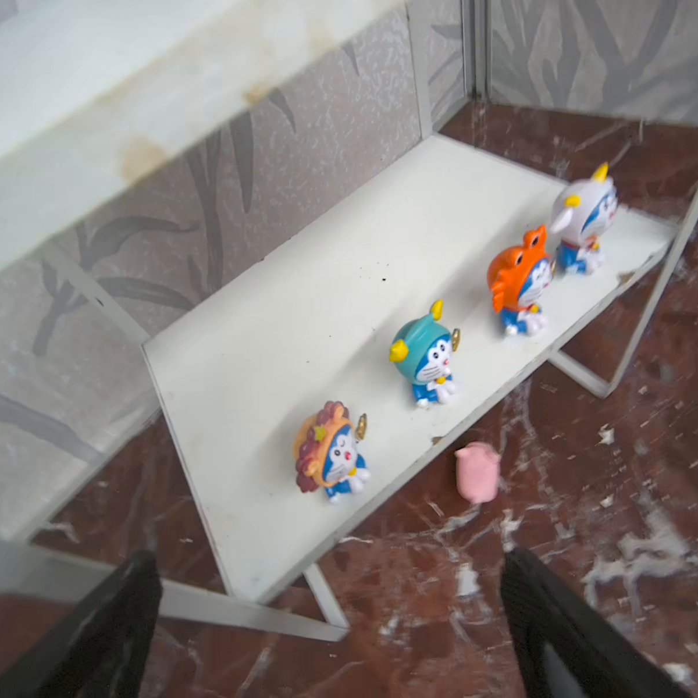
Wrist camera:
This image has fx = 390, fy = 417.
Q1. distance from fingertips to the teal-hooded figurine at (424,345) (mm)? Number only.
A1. 102

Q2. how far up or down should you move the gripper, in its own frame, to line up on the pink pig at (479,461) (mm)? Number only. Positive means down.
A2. 129

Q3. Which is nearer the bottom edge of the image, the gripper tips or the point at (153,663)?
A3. the point at (153,663)

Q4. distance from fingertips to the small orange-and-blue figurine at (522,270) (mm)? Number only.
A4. 148

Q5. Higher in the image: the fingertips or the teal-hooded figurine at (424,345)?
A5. the teal-hooded figurine at (424,345)

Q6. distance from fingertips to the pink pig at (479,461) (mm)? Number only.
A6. 252

